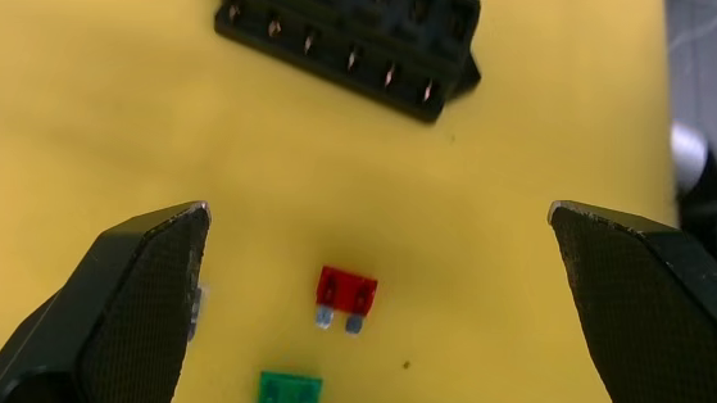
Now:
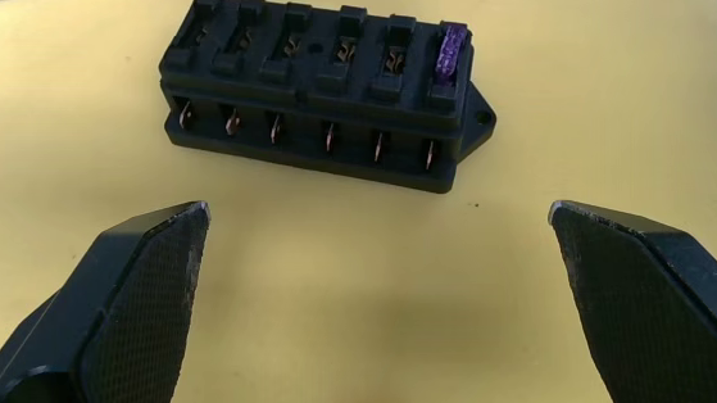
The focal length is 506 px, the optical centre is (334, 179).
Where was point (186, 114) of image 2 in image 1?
[237, 11]
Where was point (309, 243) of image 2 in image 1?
[319, 139]
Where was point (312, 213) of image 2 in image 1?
[324, 117]
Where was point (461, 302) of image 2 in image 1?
[428, 205]
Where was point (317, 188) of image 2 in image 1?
[331, 98]
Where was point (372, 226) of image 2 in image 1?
[370, 137]
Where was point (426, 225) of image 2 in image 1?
[412, 145]
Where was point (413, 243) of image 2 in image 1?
[400, 156]
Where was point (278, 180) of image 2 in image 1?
[300, 84]
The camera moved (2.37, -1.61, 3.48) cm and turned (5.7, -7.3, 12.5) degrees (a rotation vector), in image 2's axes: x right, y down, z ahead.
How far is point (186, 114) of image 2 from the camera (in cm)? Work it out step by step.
Same point in image 1: (237, 11)
Lens distortion: small
With the camera's turn undone = (237, 11) rotated by (-5.7, 7.3, -12.5) degrees = (277, 84)
Parallax in x = 277 - 186 = 91 px
Pixels from centre = 277 - 334 = -57 px
Depth = (focal length × move right - pixels from centre × move ahead) / parallax = (506 × 2.37 - (-57) × 3.48) / 91 = (1199.22 - (-198.36)) / 91 = 1397.58 / 91 = 15.4 cm
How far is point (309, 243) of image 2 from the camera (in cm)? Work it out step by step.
Same point in image 1: (319, 139)
Lens distortion: small
With the camera's turn undone = (319, 139) rotated by (-5.7, 7.3, -12.5) degrees = (380, 186)
Parallax in x = 380 - 309 = 71 px
Pixels from centre = 380 - 334 = 46 px
Depth = (focal length × move right - pixels from centre × move ahead) / parallax = (506 × 2.37 - 46 × 3.48) / 71 = (1199.22 - 160.08) / 71 = 1039.14 / 71 = 14.6 cm
